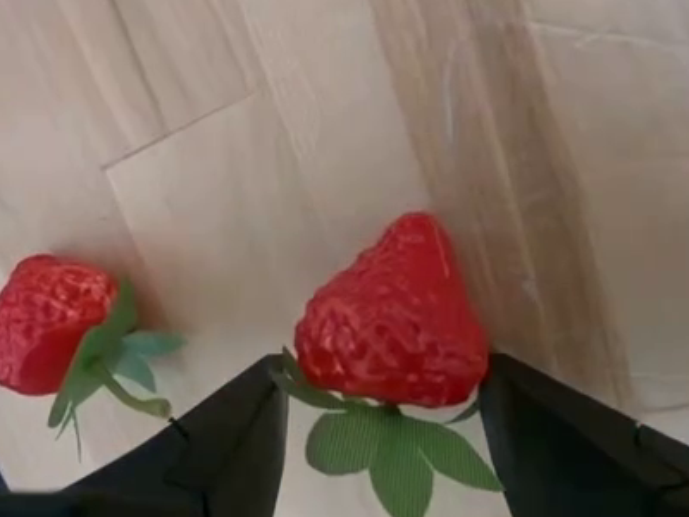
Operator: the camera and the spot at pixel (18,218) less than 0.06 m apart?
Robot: No.
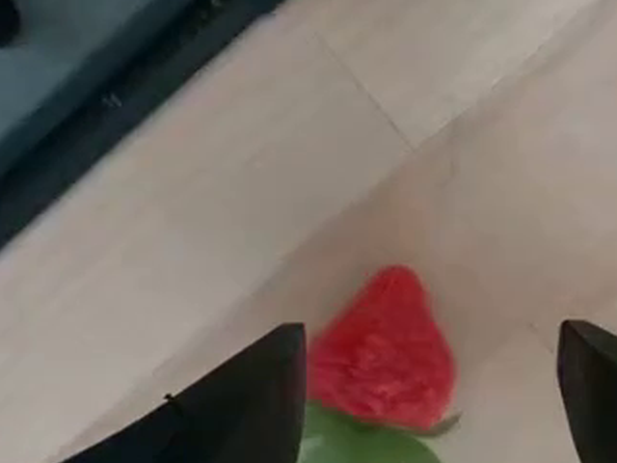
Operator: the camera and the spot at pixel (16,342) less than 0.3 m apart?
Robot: Yes.
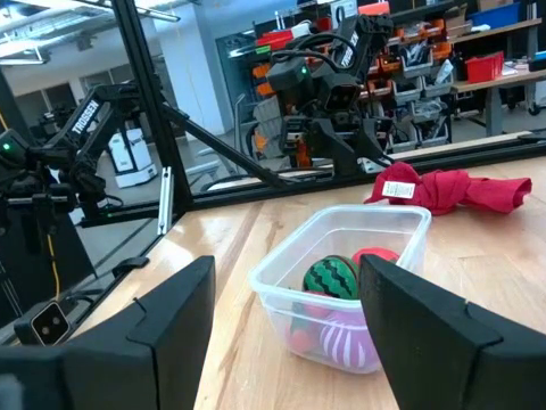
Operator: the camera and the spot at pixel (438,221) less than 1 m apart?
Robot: Yes.
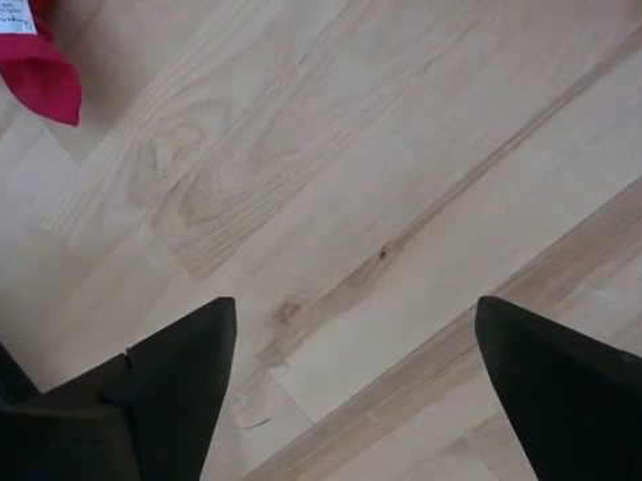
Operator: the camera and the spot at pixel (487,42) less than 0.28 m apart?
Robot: Yes.
